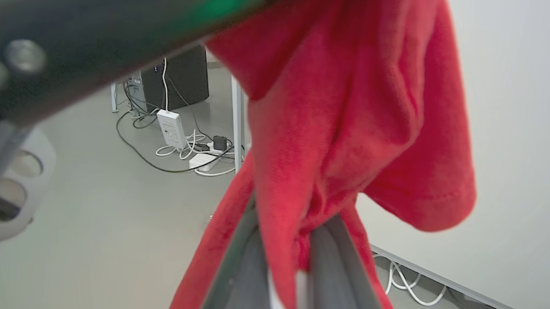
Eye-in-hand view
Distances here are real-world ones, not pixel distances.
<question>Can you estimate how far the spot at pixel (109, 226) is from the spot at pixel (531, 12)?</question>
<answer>~117.1 centimetres</answer>
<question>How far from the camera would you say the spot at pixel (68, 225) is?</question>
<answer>~98.0 centimetres</answer>
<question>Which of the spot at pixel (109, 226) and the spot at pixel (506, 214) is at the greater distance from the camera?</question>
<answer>the spot at pixel (109, 226)</answer>
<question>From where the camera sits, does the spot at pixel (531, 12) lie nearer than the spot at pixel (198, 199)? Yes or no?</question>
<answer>yes</answer>
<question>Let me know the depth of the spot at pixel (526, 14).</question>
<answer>~42.6 centimetres</answer>
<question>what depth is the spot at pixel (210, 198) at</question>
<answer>~110.6 centimetres</answer>
